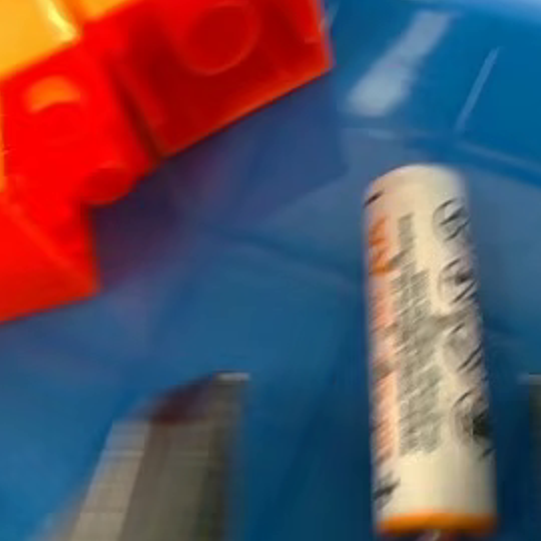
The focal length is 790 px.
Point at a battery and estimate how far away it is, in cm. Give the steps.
Position in the image: (429, 403)
Edges: (370, 357), (484, 353)
Size in pixels = sqrt((484 - 370)**2 + (357 - 353)**2) = 114 px
True size ~ 1.5 cm
Depth = focal length * true size / size in pixels = 790 * 1.5 / 114 = 10.4 cm
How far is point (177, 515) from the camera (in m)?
0.069
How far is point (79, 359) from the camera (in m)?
0.124
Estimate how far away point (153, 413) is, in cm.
8.7
